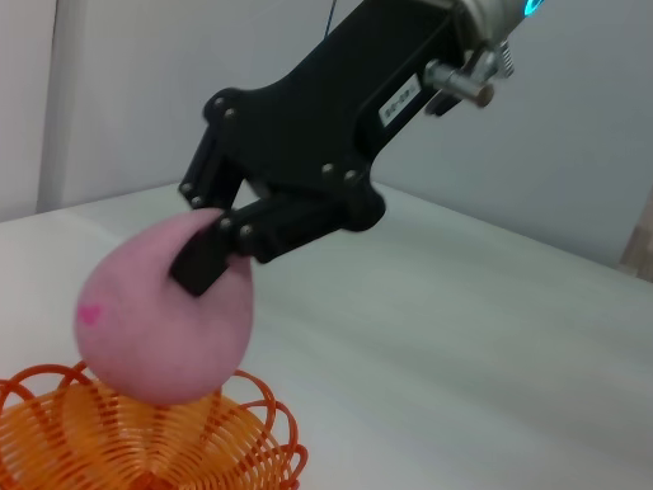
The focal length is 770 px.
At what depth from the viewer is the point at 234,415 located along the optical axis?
338 mm

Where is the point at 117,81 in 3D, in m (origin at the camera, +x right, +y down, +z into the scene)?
(-0.168, -0.131, 0.625)

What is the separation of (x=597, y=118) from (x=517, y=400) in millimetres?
434

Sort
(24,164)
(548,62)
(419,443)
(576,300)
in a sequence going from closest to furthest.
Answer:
(419,443) → (24,164) → (576,300) → (548,62)

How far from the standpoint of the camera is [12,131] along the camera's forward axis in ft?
1.805

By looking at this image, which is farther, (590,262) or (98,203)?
(590,262)

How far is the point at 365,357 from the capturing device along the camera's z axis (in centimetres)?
51.4

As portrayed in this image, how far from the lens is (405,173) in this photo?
928mm

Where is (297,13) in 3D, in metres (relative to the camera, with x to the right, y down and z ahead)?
(-0.031, -0.248, 0.839)

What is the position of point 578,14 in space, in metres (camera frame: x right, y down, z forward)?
(0.260, -0.238, 0.817)

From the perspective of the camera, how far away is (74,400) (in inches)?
11.74

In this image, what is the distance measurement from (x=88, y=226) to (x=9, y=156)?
7.9 cm

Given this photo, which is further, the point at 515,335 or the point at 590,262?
the point at 590,262

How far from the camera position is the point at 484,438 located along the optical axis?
457 millimetres

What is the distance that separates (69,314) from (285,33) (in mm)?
462

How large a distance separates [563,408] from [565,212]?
40.1cm

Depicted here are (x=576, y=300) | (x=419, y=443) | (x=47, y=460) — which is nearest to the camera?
(x=47, y=460)

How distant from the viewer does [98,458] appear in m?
0.302

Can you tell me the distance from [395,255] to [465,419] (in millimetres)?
257

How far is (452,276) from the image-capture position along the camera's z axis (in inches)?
27.50

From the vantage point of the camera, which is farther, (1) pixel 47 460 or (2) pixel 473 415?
(2) pixel 473 415

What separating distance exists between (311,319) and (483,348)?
0.427 ft

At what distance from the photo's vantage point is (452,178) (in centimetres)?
90.9
